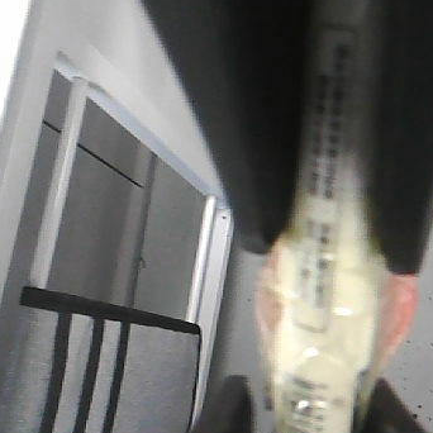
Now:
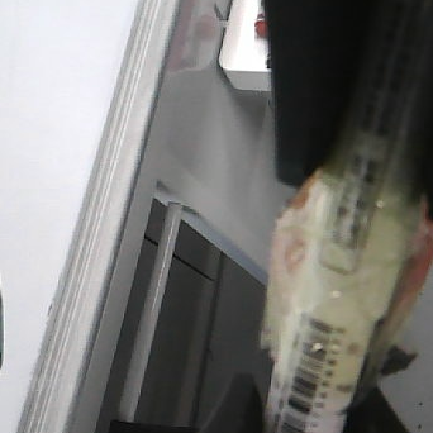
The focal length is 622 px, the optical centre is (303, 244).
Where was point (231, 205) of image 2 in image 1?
[143, 89]
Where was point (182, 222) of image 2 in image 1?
[89, 100]
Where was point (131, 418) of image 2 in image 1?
[42, 287]
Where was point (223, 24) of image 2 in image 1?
out of view
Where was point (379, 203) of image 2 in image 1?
moved
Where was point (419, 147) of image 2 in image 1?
moved
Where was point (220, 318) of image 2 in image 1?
[151, 227]
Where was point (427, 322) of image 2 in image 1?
hidden
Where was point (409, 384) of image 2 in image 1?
hidden
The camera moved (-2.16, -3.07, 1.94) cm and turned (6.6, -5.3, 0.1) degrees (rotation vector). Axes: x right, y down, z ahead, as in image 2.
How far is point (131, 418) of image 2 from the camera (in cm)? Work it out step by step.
In image 1: (42, 287)
Lens distortion: small
Corrected for the turn = (42, 287) rotated by (-6.6, 5.3, -0.1) degrees = (104, 358)
Parallax in y = 358 − 418 = -60 px
Pixels from centre = 358 − 244 = 114 px
Depth = (focal length × move down − pixels from centre × move ahead) ÷ parallax = (622 × (-3.07) − 114 × 1.94) ÷ (-60) = (-1909.54 − 221.16) ÷ (-60) = -2130.7 ÷ (-60) = 35.5 cm
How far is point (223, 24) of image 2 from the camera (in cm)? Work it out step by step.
In image 1: out of view, so can't triangulate
Estimated depth ≈ 45.8 cm
